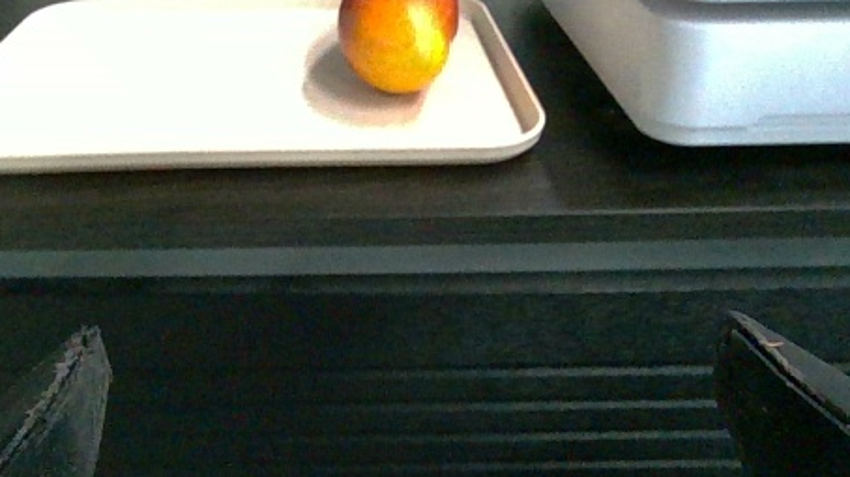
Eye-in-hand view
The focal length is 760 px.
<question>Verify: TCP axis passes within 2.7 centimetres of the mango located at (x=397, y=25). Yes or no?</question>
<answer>no</answer>
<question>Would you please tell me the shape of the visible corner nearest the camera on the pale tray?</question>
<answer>The corner is rounded.</answer>
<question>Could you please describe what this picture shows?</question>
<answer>A red and yellow fruit sits on a pale tray on a dark surface, with part of a silvery-white object at the right and dark gripper fingers at the lower corners.</answer>
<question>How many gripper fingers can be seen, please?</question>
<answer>Two gripper fingers</answer>
